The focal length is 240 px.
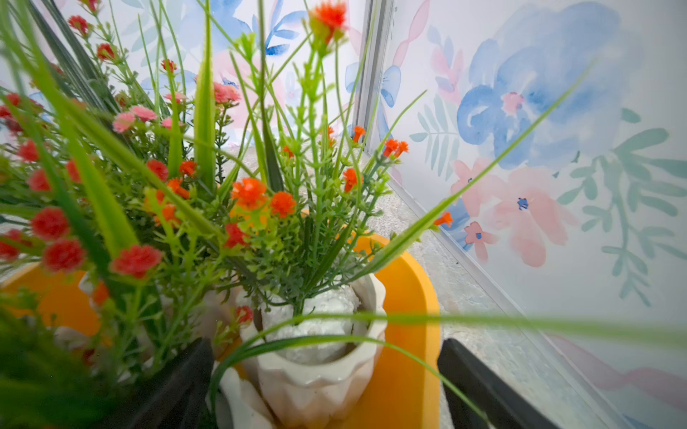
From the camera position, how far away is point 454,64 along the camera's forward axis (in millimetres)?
310

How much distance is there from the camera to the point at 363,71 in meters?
0.435

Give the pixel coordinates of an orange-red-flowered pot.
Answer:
(316, 356)

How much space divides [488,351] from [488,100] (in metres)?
0.249

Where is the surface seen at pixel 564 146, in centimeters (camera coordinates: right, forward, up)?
(21.3, 22.0, 5.8)

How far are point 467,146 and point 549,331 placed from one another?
210 millimetres

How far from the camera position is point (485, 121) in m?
0.286

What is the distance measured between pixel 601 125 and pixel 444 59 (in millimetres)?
192

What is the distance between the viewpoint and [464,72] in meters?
0.299

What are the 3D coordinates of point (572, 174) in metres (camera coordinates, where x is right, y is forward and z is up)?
(0.219, 0.218, 0.034)

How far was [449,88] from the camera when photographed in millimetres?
322

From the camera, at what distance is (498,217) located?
291mm

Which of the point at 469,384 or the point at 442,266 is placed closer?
the point at 469,384

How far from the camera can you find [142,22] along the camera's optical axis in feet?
0.999

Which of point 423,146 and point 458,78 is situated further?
point 423,146

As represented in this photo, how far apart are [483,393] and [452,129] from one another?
0.330 metres

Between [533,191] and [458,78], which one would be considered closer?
[533,191]

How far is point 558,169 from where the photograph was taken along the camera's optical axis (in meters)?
0.228
